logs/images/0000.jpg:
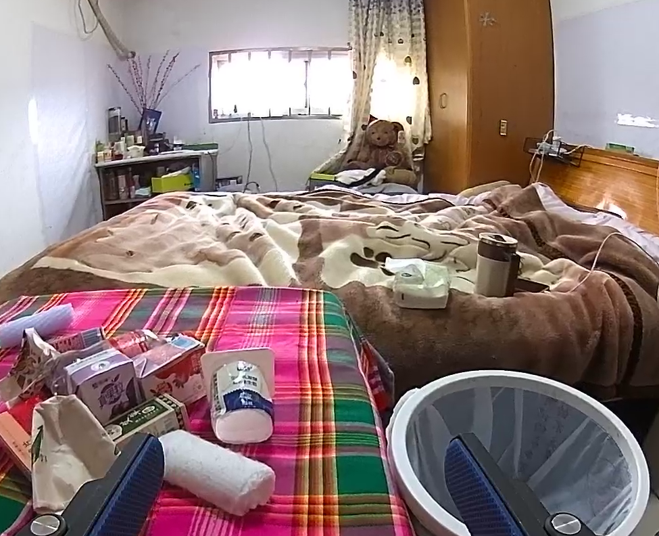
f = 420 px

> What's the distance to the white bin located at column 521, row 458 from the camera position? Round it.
Around 0.40 metres.
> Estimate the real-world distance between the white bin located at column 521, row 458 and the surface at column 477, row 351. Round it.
Just about 0.30 metres.
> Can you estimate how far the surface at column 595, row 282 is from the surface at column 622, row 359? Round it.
It comes to 0.18 metres.
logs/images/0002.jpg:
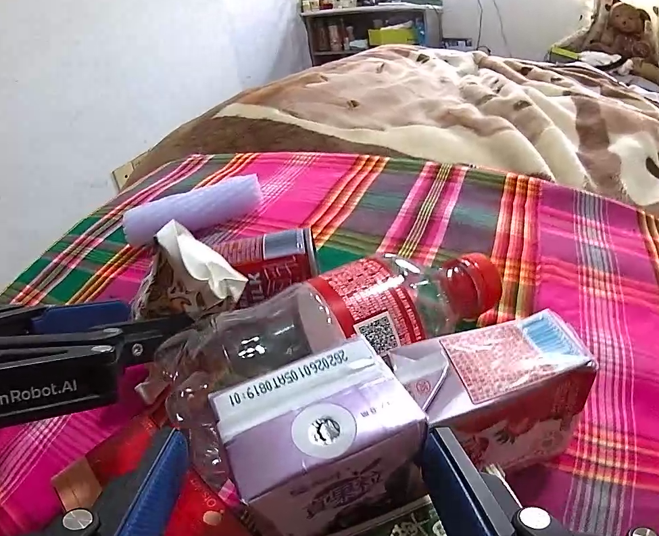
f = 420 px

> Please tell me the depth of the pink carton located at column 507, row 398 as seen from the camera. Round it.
The pink carton located at column 507, row 398 sits about 0.12 metres away.
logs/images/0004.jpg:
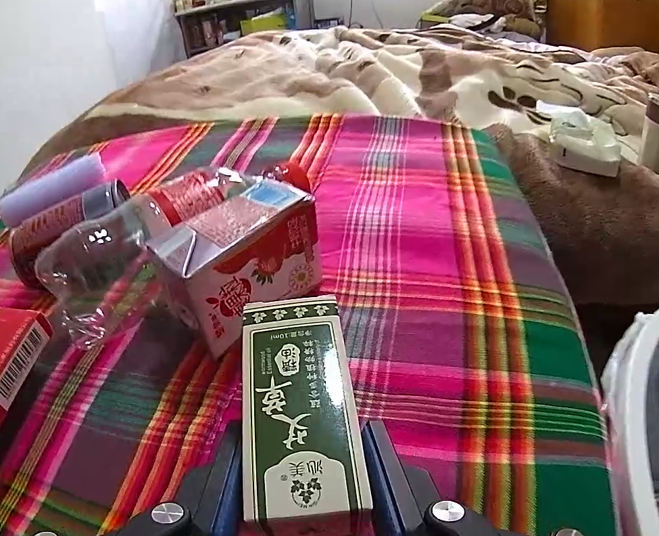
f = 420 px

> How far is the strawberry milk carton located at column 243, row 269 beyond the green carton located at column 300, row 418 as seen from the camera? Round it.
Close to 0.07 metres.
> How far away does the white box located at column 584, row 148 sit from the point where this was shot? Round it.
Approximately 0.46 metres.
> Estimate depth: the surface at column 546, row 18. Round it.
About 1.93 metres from the camera.
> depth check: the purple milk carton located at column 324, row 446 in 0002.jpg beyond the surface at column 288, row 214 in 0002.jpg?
No.
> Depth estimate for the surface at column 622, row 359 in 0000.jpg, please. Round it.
Depth: 0.73 metres.
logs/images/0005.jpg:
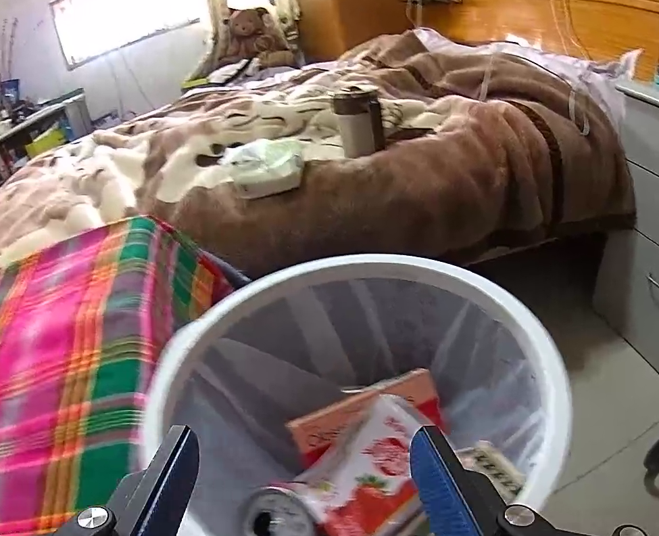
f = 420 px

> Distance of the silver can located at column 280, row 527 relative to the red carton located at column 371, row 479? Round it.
Around 0.06 metres.
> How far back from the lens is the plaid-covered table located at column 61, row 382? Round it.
0.25 metres.
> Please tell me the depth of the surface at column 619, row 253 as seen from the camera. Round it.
0.77 metres from the camera.
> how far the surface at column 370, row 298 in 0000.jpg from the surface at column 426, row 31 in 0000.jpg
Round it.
Looks like 2.51 metres.
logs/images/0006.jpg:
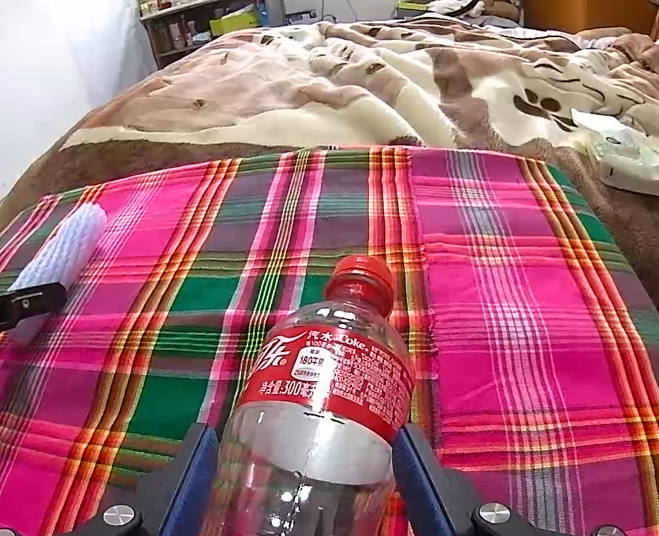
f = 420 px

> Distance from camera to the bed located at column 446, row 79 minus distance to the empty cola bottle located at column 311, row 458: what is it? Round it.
0.57 metres more distance.
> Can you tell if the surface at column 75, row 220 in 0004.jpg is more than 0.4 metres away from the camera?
No.
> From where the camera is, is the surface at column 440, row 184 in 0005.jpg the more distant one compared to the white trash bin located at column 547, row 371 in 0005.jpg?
Yes.
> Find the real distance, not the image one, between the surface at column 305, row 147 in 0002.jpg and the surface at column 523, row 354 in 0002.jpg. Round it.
They're about 0.49 metres apart.
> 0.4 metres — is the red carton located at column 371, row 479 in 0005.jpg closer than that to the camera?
Yes.
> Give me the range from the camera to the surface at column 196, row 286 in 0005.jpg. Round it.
Somewhere near 0.48 metres.
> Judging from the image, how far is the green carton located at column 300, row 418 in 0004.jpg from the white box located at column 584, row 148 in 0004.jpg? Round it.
I get 0.54 metres.
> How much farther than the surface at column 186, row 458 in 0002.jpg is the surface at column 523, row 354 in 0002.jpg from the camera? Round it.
Around 0.02 metres, I think.
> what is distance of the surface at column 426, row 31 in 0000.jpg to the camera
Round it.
About 2.49 metres.
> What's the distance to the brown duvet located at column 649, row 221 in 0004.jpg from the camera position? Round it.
It's 0.43 metres away.
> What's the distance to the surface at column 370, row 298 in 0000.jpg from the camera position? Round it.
About 0.76 metres.
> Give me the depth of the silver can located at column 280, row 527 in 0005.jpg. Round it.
Depth: 0.18 metres.
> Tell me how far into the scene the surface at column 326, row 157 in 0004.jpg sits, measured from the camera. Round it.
About 0.34 metres.
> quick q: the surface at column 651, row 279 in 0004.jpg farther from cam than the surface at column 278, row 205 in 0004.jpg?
Yes.
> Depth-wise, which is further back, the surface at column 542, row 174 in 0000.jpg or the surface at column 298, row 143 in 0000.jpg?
The surface at column 298, row 143 in 0000.jpg.
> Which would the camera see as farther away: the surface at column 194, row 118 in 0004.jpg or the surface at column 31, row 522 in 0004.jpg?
The more distant is the surface at column 194, row 118 in 0004.jpg.
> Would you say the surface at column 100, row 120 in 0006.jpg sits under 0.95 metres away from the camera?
Yes.
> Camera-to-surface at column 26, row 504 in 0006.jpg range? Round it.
0.14 metres from the camera.
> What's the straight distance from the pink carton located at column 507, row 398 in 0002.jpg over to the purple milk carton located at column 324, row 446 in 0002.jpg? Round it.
Approximately 0.06 metres.
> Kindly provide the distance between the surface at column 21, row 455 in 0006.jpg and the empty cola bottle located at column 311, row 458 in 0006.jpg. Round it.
Around 0.17 metres.
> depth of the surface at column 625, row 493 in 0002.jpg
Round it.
Estimated at 0.12 metres.
